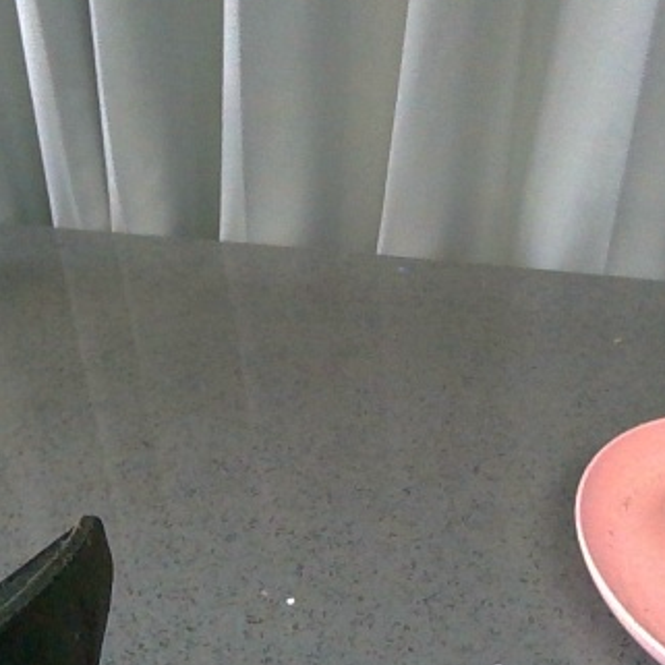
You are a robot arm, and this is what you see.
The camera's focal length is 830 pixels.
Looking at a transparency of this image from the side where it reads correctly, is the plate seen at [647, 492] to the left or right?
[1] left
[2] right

2

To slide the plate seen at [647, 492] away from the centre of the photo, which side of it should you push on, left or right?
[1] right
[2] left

2

